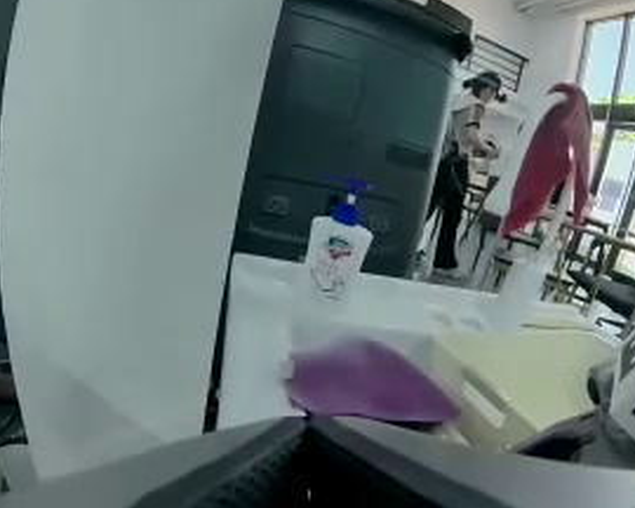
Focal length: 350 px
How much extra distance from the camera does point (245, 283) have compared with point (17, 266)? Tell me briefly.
How much farther point (245, 283) is than point (17, 266) from the camera: 182 millimeters.

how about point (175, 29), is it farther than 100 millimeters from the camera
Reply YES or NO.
YES

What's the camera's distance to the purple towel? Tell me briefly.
The distance between the lens and the purple towel is 307 millimeters.

